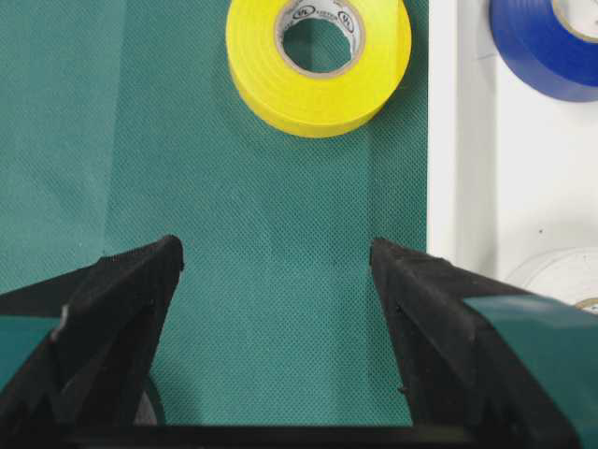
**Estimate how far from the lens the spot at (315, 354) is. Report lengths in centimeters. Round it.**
25

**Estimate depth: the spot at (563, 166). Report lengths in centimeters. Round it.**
26

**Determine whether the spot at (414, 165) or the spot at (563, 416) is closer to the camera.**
spot at (563, 416)

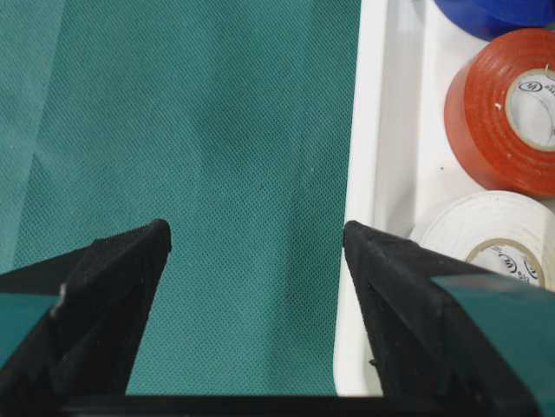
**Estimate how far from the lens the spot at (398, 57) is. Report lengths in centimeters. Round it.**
26

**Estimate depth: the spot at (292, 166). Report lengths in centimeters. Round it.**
25

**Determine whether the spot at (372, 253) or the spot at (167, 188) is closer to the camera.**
spot at (372, 253)

